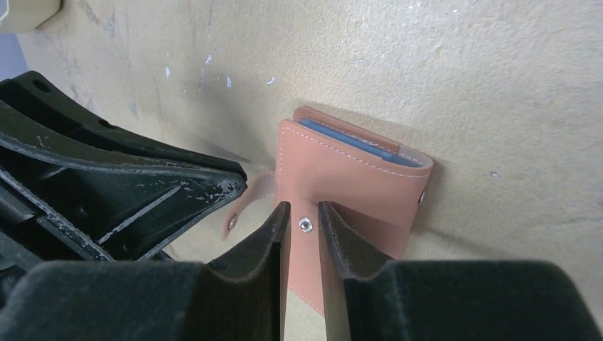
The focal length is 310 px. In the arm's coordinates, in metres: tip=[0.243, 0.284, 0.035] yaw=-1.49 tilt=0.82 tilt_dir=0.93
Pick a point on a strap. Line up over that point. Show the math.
Strap: pixel (260, 190)
Spot straight below the gripper: (334, 189)
Offset right in the image ≈ -0.043 m
Offset up in the image ≈ -0.008 m
Image right, in the arm's axes = (cos(yaw), sin(yaw)) = (cos(-1.49), sin(-1.49)) = (0.081, -0.997)
Image up, in the arm's axes = (-sin(yaw), cos(yaw)) = (0.997, 0.081)
Move = offset right × image right + offset up × image up = -0.043 × (0.081, -0.997) + (-0.008) × (0.997, 0.081) = (-0.011, 0.042) m
Goal = tip + move = (0.243, 0.284) + (-0.011, 0.042) = (0.232, 0.326) m
Length of the move = √((-0.011)² + 0.042²) = 0.043 m
Lined up before the move (within 0.02 m)? 0.043 ≥ 0.02, so no
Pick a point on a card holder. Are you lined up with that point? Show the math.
Card holder: pixel (327, 170)
Spot straight below the gripper: (334, 189)
Offset right in the image ≈ 0.006 m (as if seen from straight overhead; perspective puts the point's pixel left of the landing spot)
Offset up in the image ≈ 0.018 m
Image right, in the arm's axes = (cos(yaw), sin(yaw)) = (cos(-1.49), sin(-1.49)) = (0.081, -0.997)
Image up, in the arm's axes = (-sin(yaw), cos(yaw)) = (0.997, 0.081)
Move = offset right × image right + offset up × image up = 0.006 × (0.081, -0.997) + 0.018 × (0.997, 0.081) = (0.018, -0.005) m
Goal = tip + move = (0.243, 0.284) + (0.018, -0.005) = (0.261, 0.279) m
Length of the move = √(0.018² + (-0.005)²) = 0.019 m
Lined up (within 0.02 m)? 0.019 < 0.02, so yes
